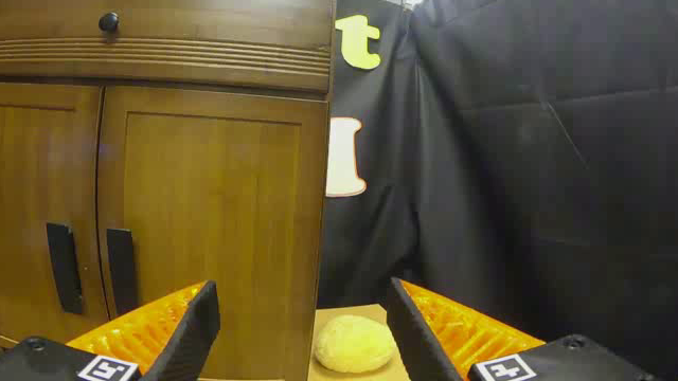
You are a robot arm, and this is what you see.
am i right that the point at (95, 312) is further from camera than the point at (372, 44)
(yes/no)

No

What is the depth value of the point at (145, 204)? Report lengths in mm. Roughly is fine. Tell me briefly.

I'd estimate 347 millimeters.

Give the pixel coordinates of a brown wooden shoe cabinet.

(132, 179)

